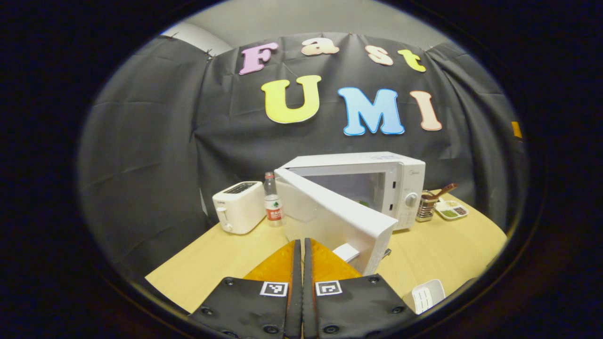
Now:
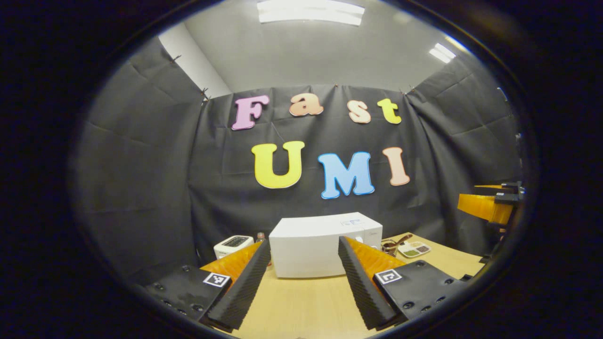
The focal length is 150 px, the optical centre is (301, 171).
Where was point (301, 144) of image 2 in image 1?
[317, 77]
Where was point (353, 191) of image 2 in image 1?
[380, 130]
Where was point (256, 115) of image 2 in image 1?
[265, 58]
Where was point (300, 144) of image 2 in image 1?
[316, 77]
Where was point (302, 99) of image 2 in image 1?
[315, 42]
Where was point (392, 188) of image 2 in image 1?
[423, 133]
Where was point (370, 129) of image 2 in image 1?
[393, 71]
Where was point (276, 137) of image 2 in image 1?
[288, 74]
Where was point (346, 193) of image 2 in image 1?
[373, 130]
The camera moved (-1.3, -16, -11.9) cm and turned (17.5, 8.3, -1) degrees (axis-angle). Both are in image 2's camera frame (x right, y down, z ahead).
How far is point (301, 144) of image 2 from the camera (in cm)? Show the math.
Same point in image 1: (317, 77)
Lens distortion: too large to triangulate
Depth ≈ 99.4 cm
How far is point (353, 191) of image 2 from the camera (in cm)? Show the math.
Same point in image 1: (380, 130)
Lens distortion: too large to triangulate
Depth ≈ 92.6 cm
